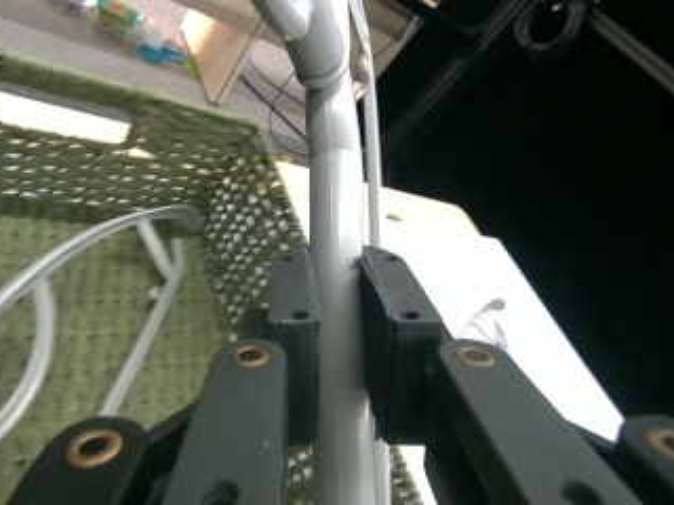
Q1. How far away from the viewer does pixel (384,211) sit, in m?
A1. It's roughly 0.699 m from the lens.

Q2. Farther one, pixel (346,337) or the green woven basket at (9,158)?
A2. The green woven basket at (9,158) is the farther one.

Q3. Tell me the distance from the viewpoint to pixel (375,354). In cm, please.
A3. Close to 9.0 cm.

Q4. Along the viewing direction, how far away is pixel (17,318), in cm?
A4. Looks like 26.1 cm.

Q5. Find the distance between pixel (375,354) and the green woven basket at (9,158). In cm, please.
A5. They're about 30.5 cm apart.

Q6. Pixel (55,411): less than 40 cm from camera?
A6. Yes.

